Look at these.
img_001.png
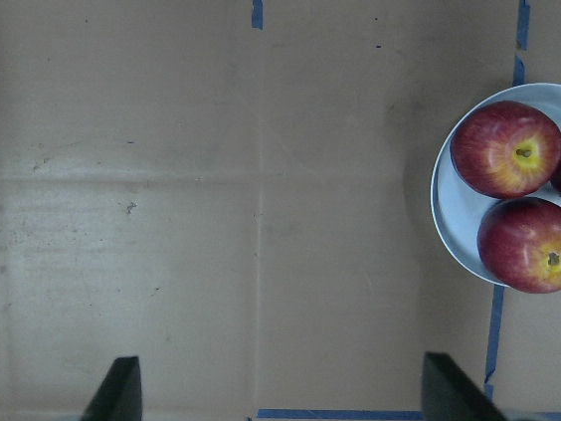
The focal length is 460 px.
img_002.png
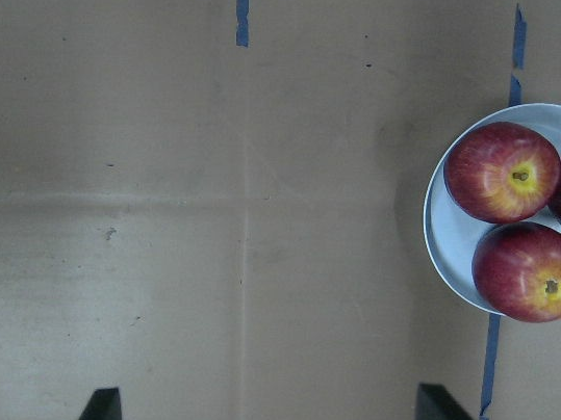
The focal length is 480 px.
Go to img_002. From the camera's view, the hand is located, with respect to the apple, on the left.
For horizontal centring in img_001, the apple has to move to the left.
